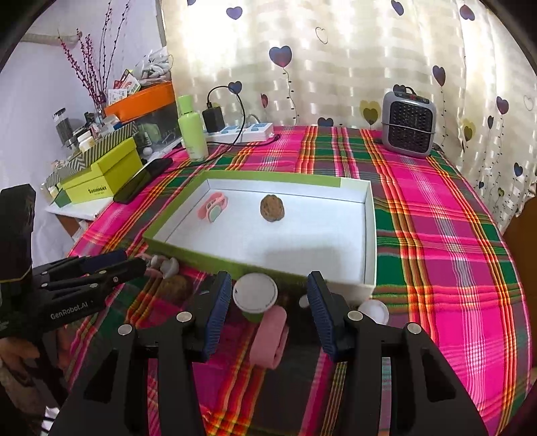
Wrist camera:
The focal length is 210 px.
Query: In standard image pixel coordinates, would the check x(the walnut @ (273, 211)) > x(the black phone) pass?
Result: yes
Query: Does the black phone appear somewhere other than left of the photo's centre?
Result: no
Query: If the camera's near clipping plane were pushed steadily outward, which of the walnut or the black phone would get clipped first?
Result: the walnut
